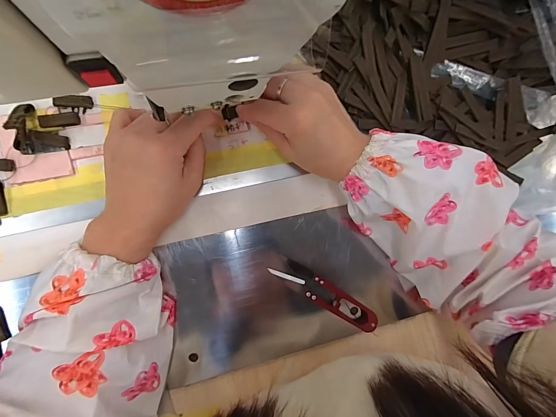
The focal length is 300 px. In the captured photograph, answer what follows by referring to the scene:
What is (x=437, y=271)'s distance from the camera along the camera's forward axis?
0.274m

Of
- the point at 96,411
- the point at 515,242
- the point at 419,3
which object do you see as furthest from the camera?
the point at 419,3

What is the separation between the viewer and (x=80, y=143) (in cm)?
26.2

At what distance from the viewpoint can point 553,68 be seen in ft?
0.893

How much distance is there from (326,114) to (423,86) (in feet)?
0.418

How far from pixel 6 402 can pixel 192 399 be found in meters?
0.145

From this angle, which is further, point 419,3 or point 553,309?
point 419,3

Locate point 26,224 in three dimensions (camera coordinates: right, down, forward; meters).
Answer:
(-0.215, 0.014, 0.256)

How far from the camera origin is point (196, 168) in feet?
0.821

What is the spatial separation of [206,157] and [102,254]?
0.385 ft

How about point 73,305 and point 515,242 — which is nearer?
point 73,305

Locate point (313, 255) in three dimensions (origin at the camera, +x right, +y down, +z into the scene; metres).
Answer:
(0.035, 0.047, 0.293)

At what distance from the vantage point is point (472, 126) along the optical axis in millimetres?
301

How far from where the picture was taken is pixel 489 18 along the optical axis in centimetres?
27.8

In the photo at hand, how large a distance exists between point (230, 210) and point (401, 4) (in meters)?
0.242

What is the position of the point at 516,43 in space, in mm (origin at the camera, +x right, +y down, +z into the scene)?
(233, -161, 292)

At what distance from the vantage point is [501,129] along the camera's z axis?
1.022ft

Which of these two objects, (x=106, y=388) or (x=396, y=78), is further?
(x=396, y=78)

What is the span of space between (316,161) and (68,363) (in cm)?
23.3

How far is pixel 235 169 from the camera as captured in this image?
0.929ft

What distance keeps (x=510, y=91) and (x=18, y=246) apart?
1.574ft

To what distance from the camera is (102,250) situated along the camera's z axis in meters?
0.220

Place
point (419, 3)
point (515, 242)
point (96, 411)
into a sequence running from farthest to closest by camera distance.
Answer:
point (419, 3), point (515, 242), point (96, 411)
